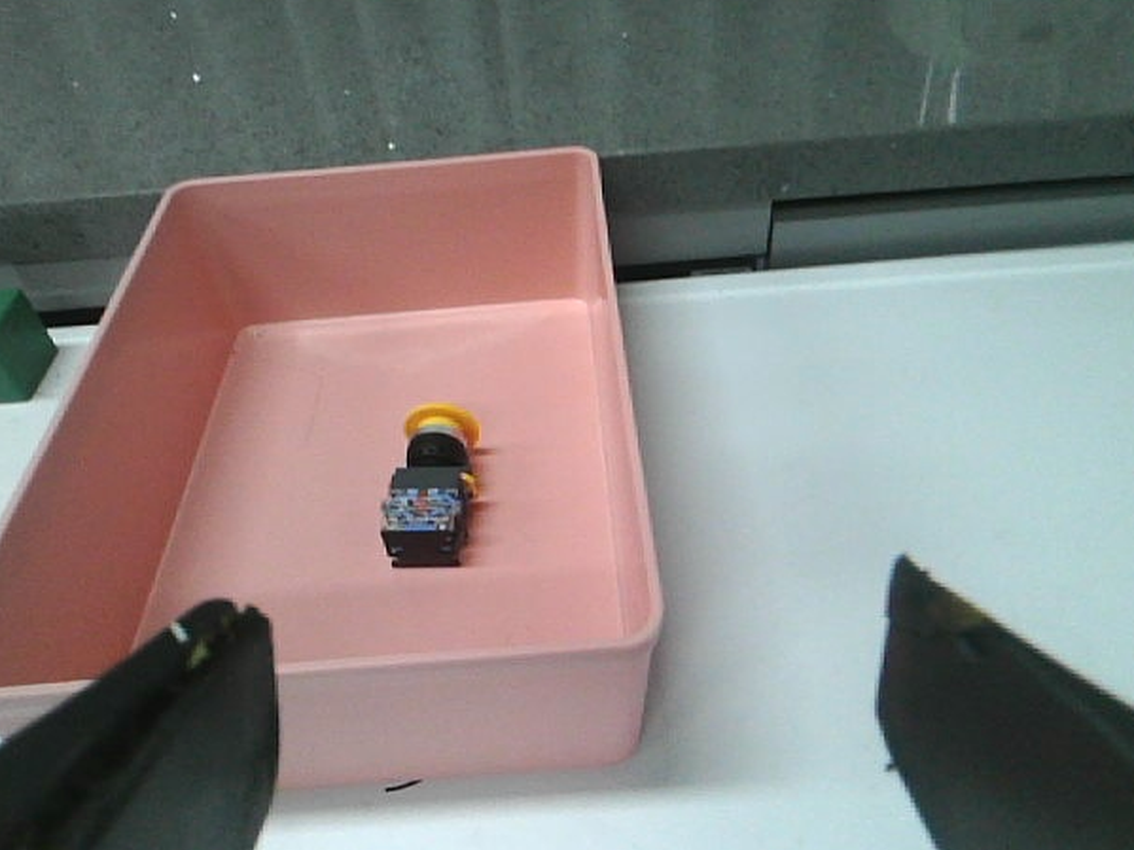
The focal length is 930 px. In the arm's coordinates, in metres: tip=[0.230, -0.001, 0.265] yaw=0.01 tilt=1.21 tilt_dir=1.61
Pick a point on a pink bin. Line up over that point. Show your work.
Pink bin: at (631, 523)
Spot straight below the gripper: below the image
Gap right in the image ≈ 0.009 m
Gap up in the image ≈ 0.171 m
Image right, in the arm's axes = (cos(yaw), sin(yaw)) = (cos(0.01), sin(0.01)) = (1.000, 0.010)
Image up, in the arm's axes = (-sin(yaw), cos(yaw)) = (-0.010, 1.000)
Move = gap right · image right + gap up · image up = 0.009 · (1.000, 0.010) + 0.171 · (-0.010, 1.000) = (0.007, 0.171) m
Goal = tip + move = (0.230, -0.001) + (0.007, 0.171) = (0.237, 0.170) m
Distance to move = √(0.007² + 0.171²) = 0.171 m
Already lined up (within 0.02 m)? 0.171 ≥ 0.02, so no
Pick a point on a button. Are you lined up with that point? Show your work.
Button: at (434, 483)
Spot straight below the gripper: below the image
Gap right in the image ≈ -0.082 m
Gap up in the image ≈ 0.240 m
Image right, in the arm's axes = (cos(yaw), sin(yaw)) = (cos(0.01), sin(0.01)) = (1.000, 0.010)
Image up, in the arm's axes = (-sin(yaw), cos(yaw)) = (-0.010, 1.000)
Move = gap right · image right + gap up · image up = -0.082 · (1.000, 0.010) + 0.240 · (-0.010, 1.000) = (-0.084, 0.239) m
Goal = tip + move = (0.230, -0.001) + (-0.084, 0.239) = (0.146, 0.238) m
Distance to move = √((-0.084)² + 0.239²) = 0.253 m
Lined up (within 0.02 m)? 0.253 ≥ 0.02, so no
